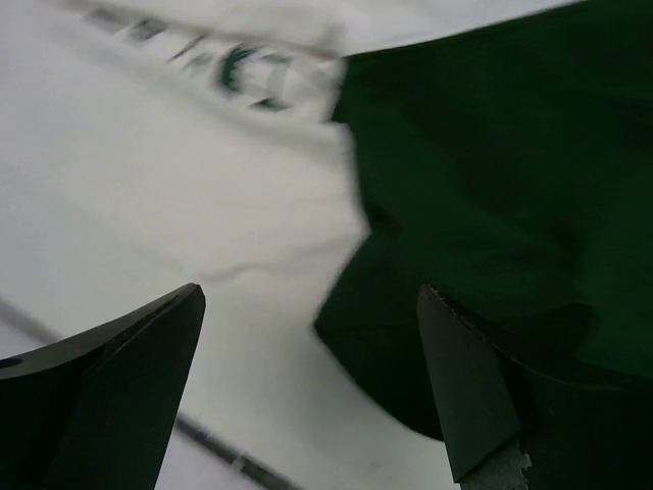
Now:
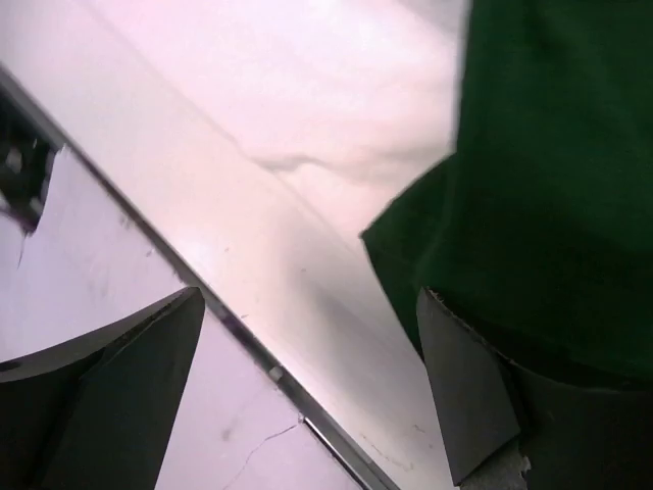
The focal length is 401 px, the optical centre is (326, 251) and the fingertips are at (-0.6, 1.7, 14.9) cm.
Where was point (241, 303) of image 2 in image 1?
[196, 404]
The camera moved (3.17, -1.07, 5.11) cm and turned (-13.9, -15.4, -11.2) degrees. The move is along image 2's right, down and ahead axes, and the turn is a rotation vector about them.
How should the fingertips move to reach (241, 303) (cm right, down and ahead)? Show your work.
In image 1: (196, 404)
Lens distortion: small
With the camera's turn undone = (196, 404) rotated by (13.9, 15.4, 11.2) degrees = (296, 280)
Shift in x = 296 − 241 = 55 px
Pixels from centre = 296 − 326 = -30 px
Depth = (focal length × move right − pixels from centre × move ahead) ÷ shift = (401 × 3.17 − (-30) × 5.11) ÷ 55 = (1271.17 − (-153.3)) ÷ 55 = 1424.47 ÷ 55 = 25.9 cm
Right of the camera = (x − centre x) × depth ÷ focal length = (241 − 326) × 25.9 ÷ 401 = -5.5 cm
Down from the camera = (y − centre y) × depth ÷ focal length = (303 − 251) × 25.9 ÷ 401 = 3.4 cm
From the fingertips = (right, down, depth) − fingertips = (-5.5, 3.4, 25.9) − (-0.6, 1.7, 14.9) = (-4.9, 1.7, 11.0) cm
Between the fingers? no
